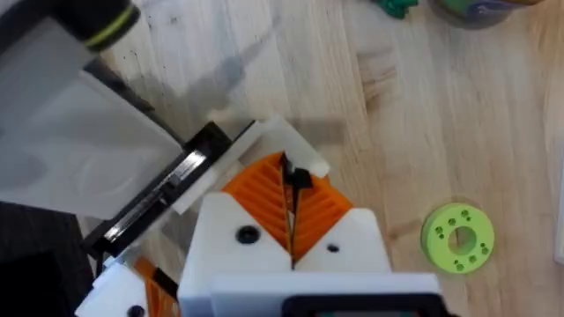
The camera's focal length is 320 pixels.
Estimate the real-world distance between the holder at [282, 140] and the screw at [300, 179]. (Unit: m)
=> 0.038 metres
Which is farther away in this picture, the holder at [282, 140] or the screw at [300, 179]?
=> the holder
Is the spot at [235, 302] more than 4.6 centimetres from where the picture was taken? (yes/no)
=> yes
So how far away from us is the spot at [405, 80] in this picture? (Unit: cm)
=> 39.3 centimetres
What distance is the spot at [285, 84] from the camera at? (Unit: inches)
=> 14.9 inches
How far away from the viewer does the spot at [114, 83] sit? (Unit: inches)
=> 7.2 inches
